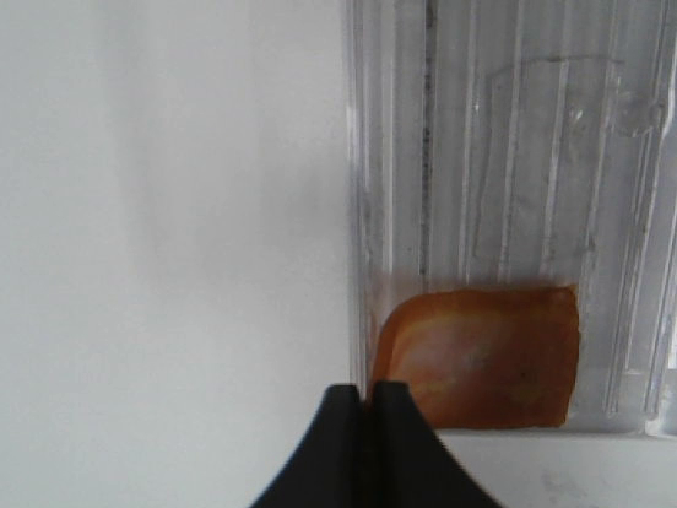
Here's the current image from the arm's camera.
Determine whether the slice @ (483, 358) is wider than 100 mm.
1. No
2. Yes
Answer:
1. No
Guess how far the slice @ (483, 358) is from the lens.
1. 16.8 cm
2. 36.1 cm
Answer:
1. 16.8 cm
